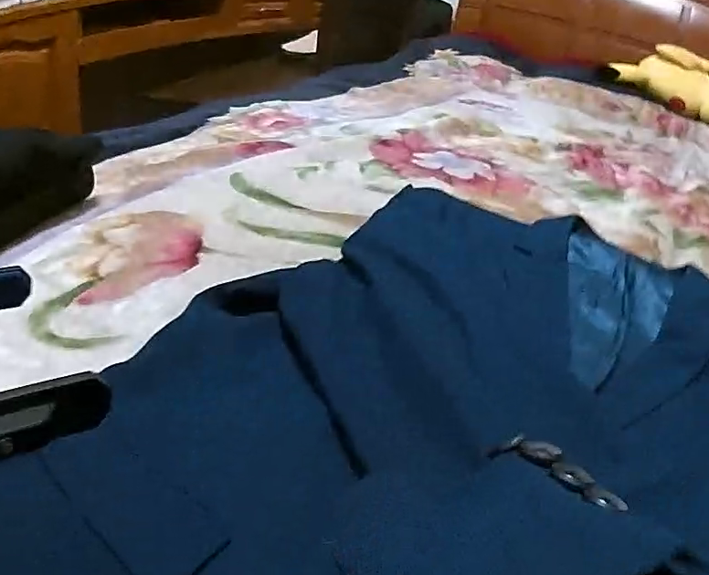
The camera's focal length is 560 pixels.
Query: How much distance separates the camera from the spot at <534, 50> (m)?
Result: 1.751 m
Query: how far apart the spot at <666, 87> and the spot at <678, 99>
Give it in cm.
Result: 5.0 cm
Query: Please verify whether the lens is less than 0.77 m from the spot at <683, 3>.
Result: Nope
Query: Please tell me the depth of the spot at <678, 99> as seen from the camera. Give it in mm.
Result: 1417 mm
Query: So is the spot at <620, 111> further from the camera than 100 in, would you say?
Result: Nope
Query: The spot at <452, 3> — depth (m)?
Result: 1.905 m
